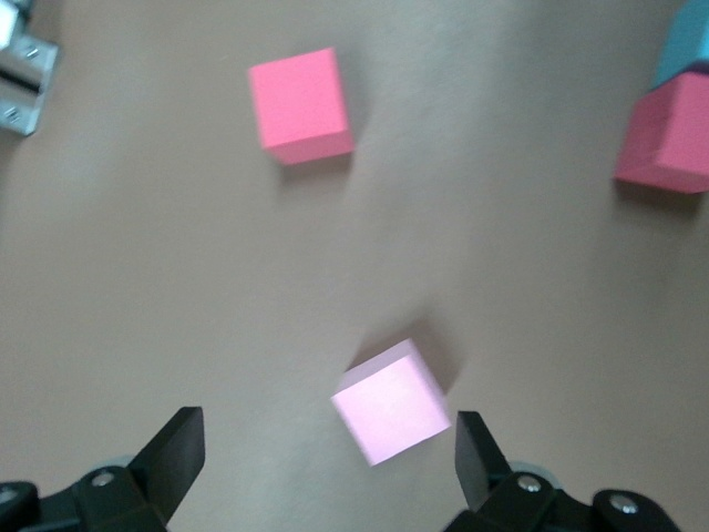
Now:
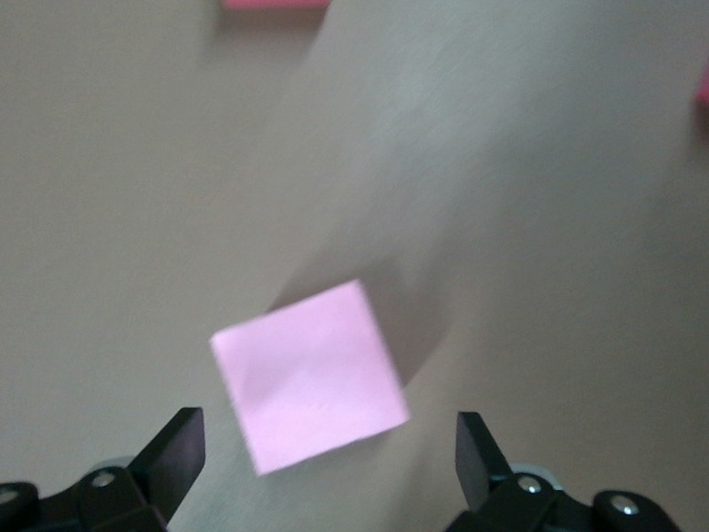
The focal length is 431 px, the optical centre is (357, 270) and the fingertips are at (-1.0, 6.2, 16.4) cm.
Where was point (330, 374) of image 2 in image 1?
[402, 407]
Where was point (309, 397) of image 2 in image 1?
[392, 421]
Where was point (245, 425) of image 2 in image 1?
[360, 441]
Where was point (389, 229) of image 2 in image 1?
[421, 297]
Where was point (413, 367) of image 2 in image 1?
[449, 384]
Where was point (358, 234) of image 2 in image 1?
[401, 303]
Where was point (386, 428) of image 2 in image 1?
[436, 433]
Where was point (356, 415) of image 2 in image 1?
[419, 427]
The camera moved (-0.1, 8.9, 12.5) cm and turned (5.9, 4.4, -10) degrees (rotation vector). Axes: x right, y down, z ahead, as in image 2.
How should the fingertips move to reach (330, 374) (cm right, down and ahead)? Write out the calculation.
Same point in image 1: (402, 407)
Lens distortion: small
Without the rotation = (402, 407) rotated by (-5.9, -4.4, 10) degrees = (341, 460)
Parallax in y = 460 - 374 = 86 px
Pixels from centre = 460 - 270 = 190 px
Depth = (focal length * move down - pixels from centre * move ahead) / parallax = (431 * 8.9 - 190 * 12.5) / 86 = (3835.9 - 2375) / 86 = 1460.9 / 86 = 17.0 cm
Right of the camera = (x - centre x) * depth / focal length = (330 - 357) * 17.0 / 431 = -1.1 cm
Down from the camera = (y - centre y) * depth / focal length = (374 - 270) * 17.0 / 431 = 4.1 cm
From the fingertips = (right, down, depth) - fingertips = (-1.1, 4.1, 17.0) - (-1.0, 6.2, 16.4) = (-0.1, -2.1, 0.6) cm
Between the fingers? no
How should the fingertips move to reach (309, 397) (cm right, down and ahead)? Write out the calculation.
Same point in image 1: (392, 421)
Lens distortion: small
Without the rotation = (392, 421) rotated by (-5.9, -4.4, 10) degrees = (328, 474)
Parallax in y = 474 - 397 = 77 px
Pixels from centre = 474 - 270 = 204 px
Depth = (focal length * move down - pixels from centre * move ahead) / parallax = (431 * 8.9 - 204 * 12.5) / 77 = (3835.9 - 2550) / 77 = 1285.9 / 77 = 16.7 cm
Right of the camera = (x - centre x) * depth / focal length = (309 - 357) * 16.7 / 431 = -1.9 cm
Down from the camera = (y - centre y) * depth / focal length = (397 - 270) * 16.7 / 431 = 4.9 cm
From the fingertips = (right, down, depth) - fingertips = (-1.9, 4.9, 16.7) - (-1.0, 6.2, 16.4) = (-0.9, -1.3, 0.3) cm
Between the fingers? maybe
